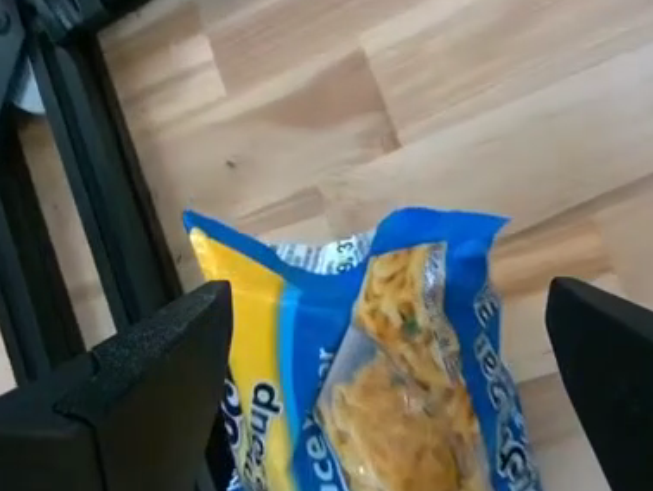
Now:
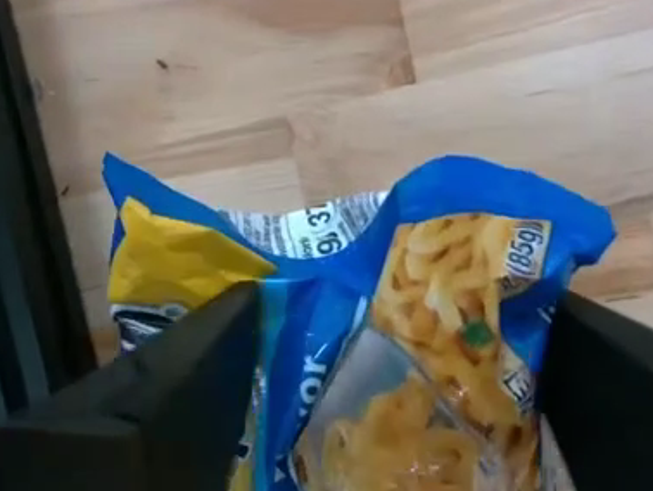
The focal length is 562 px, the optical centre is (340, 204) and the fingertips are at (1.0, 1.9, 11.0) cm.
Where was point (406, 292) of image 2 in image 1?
[371, 302]
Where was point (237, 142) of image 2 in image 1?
[286, 209]
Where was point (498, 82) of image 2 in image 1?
[457, 137]
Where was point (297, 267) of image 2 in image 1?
[316, 282]
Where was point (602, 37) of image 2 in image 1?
[526, 92]
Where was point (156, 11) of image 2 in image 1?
[221, 128]
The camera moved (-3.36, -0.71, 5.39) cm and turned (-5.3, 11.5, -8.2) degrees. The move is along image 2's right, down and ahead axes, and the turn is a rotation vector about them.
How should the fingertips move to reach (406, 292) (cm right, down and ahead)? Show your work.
In image 1: (371, 302)
Lens distortion: small
With the camera's turn undone = (371, 302) rotated by (5.3, -11.5, 8.2) degrees = (248, 245)
Shift in x = 248 - 406 = -158 px
Pixels from centre = 248 - 340 = -92 px
Depth = (focal length × move right - pixels from centre × move ahead) / shift = (562 × (-3.36) - (-92) × 5.39) / (-158) = (-1888.32 - (-495.88)) / (-158) = -1392.44 / (-158) = 8.8 cm
Right of the camera = (x - centre x) × depth / focal length = (406 - 340) × 8.8 / 562 = 1.0 cm
Down from the camera = (y - centre y) × depth / focal length = (292 - 204) × 8.8 / 562 = 1.4 cm
Offset = (right, down, depth) - fingertips = (1.0, 1.4, 8.8) - (1.0, 1.9, 11.0) = (0.0, -0.5, -2.2) cm
Between the fingers? maybe
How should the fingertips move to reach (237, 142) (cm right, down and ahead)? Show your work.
In image 1: (286, 209)
Lens distortion: small
With the camera's turn undone = (286, 209) rotated by (5.3, -11.5, 8.2) degrees = (172, 140)
Shift in x = 172 - 237 = -65 px
Pixels from centre = 172 - 340 = -168 px
Depth = (focal length × move right - pixels from centre × move ahead) / shift = (562 × (-3.36) - (-168) × 5.39) / (-65) = (-1888.32 - (-905.52)) / (-65) = -982.8 / (-65) = 15.1 cm
Right of the camera = (x - centre x) × depth / focal length = (237 - 340) × 15.1 / 562 = -2.8 cm
Down from the camera = (y - centre y) × depth / focal length = (142 - 204) × 15.1 / 562 = -1.7 cm
Offset = (right, down, depth) - fingertips = (-2.8, -1.7, 15.1) - (1.0, 1.9, 11.0) = (-3.8, -3.6, 4.1) cm
Between the fingers? no
